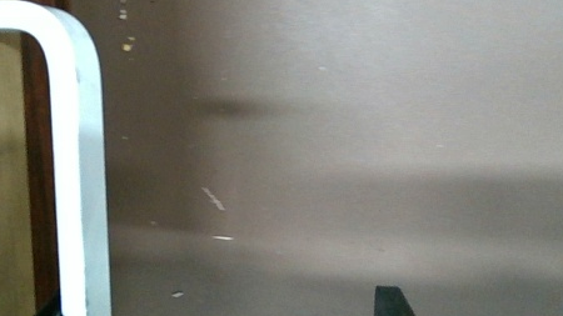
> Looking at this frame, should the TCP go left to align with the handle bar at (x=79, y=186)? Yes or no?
Yes
